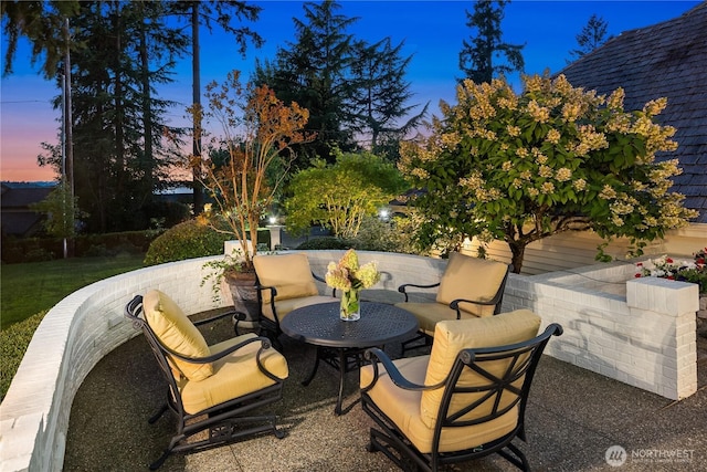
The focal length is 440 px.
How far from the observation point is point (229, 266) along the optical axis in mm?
5777

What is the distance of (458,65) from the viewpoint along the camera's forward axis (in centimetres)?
2473

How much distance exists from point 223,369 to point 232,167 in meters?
3.23

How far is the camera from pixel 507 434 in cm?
250

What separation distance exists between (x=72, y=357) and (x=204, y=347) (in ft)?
4.00

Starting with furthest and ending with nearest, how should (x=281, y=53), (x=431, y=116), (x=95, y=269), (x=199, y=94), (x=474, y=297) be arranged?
(x=281, y=53) > (x=199, y=94) > (x=95, y=269) > (x=431, y=116) > (x=474, y=297)

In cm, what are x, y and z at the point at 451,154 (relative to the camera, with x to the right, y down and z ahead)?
(113, -94, 510)

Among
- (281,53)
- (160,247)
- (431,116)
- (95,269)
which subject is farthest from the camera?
(281,53)

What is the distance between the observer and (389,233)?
8625 millimetres

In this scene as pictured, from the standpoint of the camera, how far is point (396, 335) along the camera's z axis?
342 cm

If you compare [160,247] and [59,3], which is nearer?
[59,3]

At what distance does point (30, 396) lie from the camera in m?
2.26

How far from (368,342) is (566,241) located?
16.7ft

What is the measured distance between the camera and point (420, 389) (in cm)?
226

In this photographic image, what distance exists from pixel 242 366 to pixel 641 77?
851 cm

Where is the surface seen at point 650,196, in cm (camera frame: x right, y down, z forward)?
(321, -43, 479)

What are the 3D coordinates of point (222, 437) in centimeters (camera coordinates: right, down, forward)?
(-85, 131, 287)

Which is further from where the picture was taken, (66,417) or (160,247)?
(160,247)

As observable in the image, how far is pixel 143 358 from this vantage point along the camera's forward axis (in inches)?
170

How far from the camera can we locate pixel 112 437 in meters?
2.97

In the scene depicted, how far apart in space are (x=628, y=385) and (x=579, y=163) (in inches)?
78.8

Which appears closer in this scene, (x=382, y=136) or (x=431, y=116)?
(x=431, y=116)

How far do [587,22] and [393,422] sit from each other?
35.3 meters
